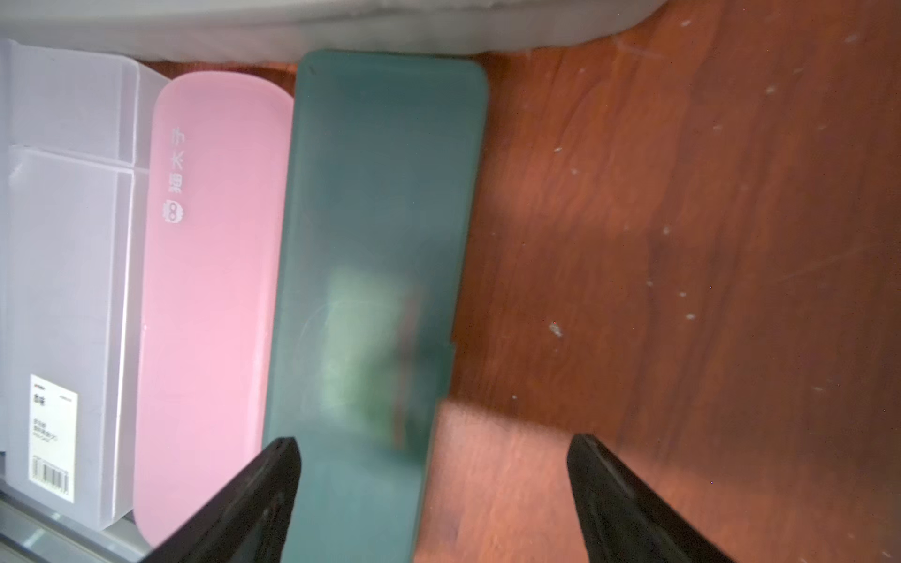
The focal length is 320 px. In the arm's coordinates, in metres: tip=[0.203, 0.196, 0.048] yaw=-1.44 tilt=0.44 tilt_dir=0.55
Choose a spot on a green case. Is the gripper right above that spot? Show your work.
Green case: at (380, 219)
Spot straight below the gripper: (458, 398)
Offset right in the image ≈ -0.025 m
Offset up in the image ≈ 0.069 m
Image right, in the arm's axes = (cos(yaw), sin(yaw)) = (cos(-1.44), sin(-1.44)) = (0.130, -0.991)
Image up, in the arm's axes = (-sin(yaw), cos(yaw)) = (0.991, 0.130)
Move = offset right · image right + offset up · image up = -0.025 · (0.130, -0.991) + 0.069 · (0.991, 0.130) = (0.065, 0.034) m
Goal = tip + move = (0.203, 0.196) + (0.065, 0.034) = (0.268, 0.230) m
Length of the move = √(0.065² + 0.034²) = 0.073 m
Lined up (within 0.02 m)? 0.073 ≥ 0.02, so no
